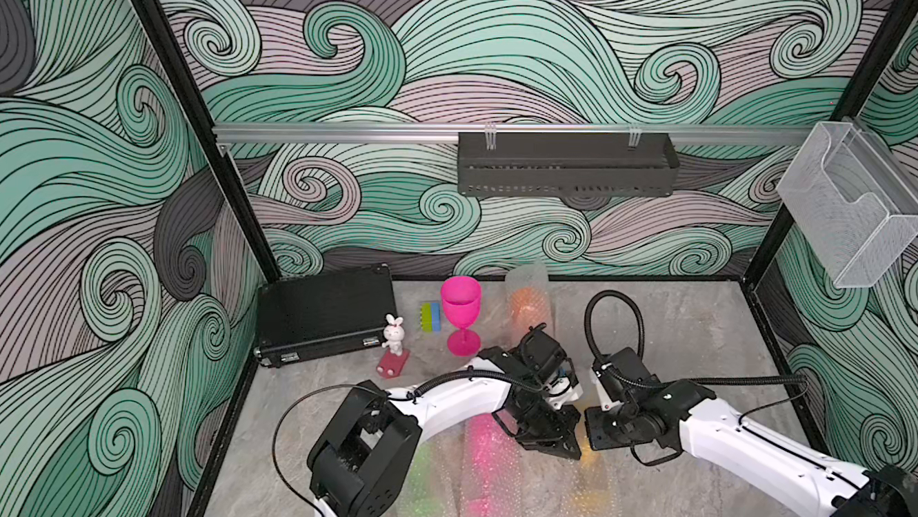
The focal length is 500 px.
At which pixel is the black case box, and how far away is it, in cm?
(351, 308), 117.7 cm
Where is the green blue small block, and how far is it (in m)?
(429, 315), 1.145 m
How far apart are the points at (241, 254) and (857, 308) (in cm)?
126.4
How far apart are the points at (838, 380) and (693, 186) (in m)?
0.484
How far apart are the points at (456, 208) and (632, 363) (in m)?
0.619
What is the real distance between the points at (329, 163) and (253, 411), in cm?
52.9
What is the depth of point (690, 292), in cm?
121.3
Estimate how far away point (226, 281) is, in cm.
106.6
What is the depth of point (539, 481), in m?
0.909
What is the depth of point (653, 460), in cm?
71.1
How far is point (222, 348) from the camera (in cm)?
104.7
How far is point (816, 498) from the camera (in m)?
0.457
